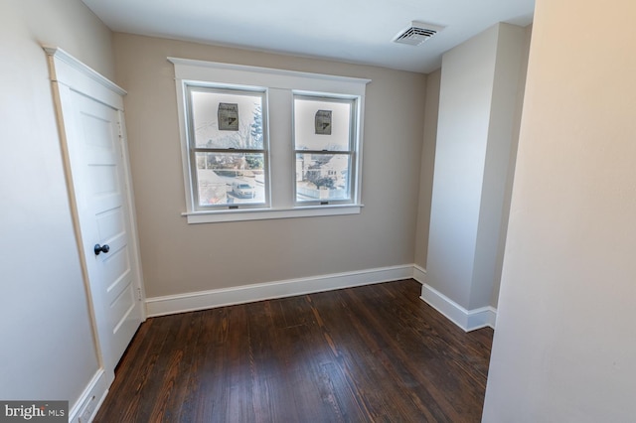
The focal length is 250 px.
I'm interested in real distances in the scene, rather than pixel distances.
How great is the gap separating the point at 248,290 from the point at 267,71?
2286mm

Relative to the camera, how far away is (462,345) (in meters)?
2.18

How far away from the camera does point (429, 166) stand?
3.04m

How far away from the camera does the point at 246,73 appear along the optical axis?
2.42 meters

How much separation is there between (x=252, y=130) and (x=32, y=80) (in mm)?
1552

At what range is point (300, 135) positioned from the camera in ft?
9.07

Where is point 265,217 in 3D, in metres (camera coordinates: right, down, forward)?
(-0.57, 0.07, 2.71)

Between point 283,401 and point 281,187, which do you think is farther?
point 281,187

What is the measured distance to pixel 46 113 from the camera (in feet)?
4.32

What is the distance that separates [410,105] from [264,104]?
174 centimetres

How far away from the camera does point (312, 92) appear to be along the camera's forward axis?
2.66 m

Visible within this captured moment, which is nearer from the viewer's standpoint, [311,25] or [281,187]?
[311,25]

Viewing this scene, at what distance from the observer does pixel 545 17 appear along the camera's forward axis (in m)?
0.78

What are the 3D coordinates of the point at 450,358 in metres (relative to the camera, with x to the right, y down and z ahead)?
(1.08, 1.20, 2.02)

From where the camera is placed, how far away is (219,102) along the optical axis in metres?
2.47

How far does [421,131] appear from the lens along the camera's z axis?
3107 mm

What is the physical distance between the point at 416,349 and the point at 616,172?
1.96m

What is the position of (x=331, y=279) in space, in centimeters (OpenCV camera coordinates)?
(16, 84, 307)

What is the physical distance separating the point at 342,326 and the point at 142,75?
291 cm

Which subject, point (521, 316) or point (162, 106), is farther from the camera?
point (162, 106)

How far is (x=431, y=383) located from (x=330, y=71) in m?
2.95

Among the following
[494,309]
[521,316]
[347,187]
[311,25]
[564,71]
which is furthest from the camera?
[347,187]

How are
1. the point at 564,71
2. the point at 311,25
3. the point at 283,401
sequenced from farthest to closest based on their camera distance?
1. the point at 311,25
2. the point at 283,401
3. the point at 564,71
